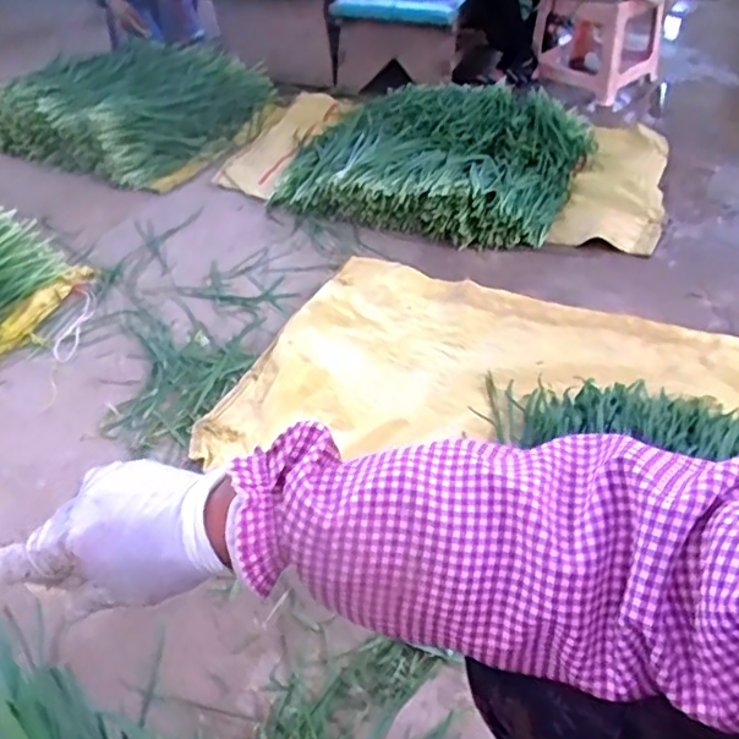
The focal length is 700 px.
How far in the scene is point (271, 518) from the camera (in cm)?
34.7

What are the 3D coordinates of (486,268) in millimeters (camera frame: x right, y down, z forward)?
(220, -190, 1315)

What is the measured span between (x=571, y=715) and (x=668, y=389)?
78.8 centimetres

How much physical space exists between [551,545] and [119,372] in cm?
95.1

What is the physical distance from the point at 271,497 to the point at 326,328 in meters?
0.84

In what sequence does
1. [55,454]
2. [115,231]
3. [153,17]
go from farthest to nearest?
[153,17] → [115,231] → [55,454]

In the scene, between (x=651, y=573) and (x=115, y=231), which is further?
(x=115, y=231)

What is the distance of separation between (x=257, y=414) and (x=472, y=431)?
12.58 inches

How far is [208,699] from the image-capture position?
0.75 m

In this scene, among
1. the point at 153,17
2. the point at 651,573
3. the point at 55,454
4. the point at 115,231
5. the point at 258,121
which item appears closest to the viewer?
the point at 651,573

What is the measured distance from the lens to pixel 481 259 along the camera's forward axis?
1.32 metres

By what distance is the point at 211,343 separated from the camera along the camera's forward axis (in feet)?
3.86

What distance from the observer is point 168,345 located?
1.17 m

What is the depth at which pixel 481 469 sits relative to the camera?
351mm

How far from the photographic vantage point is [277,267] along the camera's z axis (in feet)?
4.38

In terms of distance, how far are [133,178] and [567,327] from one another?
101.1cm

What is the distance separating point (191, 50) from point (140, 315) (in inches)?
37.20

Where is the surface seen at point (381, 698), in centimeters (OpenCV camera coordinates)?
(1.2, 34.7, 73.9)

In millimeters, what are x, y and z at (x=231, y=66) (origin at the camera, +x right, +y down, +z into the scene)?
(-357, -786, 1815)

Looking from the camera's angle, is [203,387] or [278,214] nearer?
[203,387]

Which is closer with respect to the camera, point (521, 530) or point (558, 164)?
point (521, 530)

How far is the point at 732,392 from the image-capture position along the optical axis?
1038 millimetres

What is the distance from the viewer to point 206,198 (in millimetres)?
1529
